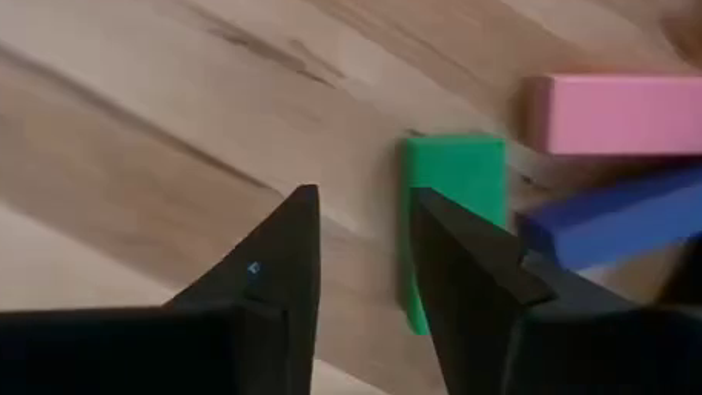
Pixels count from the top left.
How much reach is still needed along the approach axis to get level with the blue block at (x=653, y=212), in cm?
3.6 centimetres from the fingertips.
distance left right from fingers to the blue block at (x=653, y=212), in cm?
8.6 centimetres to the right, approximately.
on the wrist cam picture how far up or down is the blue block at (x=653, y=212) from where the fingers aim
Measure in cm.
Jog 2.2 centimetres down.
